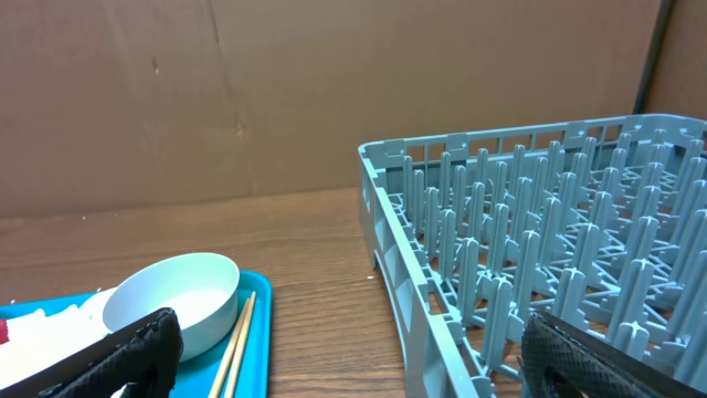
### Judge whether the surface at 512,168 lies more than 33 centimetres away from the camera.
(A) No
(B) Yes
(B)

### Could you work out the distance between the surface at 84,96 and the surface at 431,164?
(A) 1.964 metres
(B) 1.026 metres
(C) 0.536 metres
(C)

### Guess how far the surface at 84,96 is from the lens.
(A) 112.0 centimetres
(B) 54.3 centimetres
(B)

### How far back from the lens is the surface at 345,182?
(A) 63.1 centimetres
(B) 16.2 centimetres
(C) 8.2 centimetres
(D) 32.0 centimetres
(A)

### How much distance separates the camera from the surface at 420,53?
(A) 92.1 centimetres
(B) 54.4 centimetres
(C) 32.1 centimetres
(B)

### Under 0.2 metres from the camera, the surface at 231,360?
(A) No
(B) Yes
(A)

